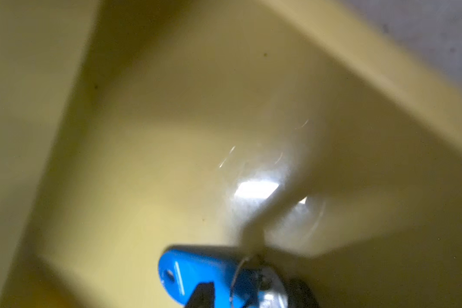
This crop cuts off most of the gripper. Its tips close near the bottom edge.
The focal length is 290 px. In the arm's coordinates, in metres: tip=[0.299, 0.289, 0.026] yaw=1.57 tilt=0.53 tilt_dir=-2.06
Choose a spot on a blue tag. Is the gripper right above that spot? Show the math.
Blue tag: pixel (184, 268)
Where the gripper would land: (251, 286)
Offset right in the image: about -0.030 m
Offset up in the image: about -0.004 m
Image right, in the arm's axes = (cos(yaw), sin(yaw)) = (cos(1.57), sin(1.57)) = (0.001, 1.000)
Image up, in the arm's axes = (-sin(yaw), cos(yaw)) = (-1.000, 0.001)
Move = offset right * image right + offset up * image up = -0.030 * (0.001, 1.000) + (-0.004) * (-1.000, 0.001) = (0.004, -0.030) m
New position = tip + move = (0.299, 0.289) + (0.004, -0.030) = (0.303, 0.259) m
Distance to move = sqrt(0.004^2 + (-0.030)^2) = 0.030 m
Lined up (within 0.02 m)? 0.030 >= 0.02, so no
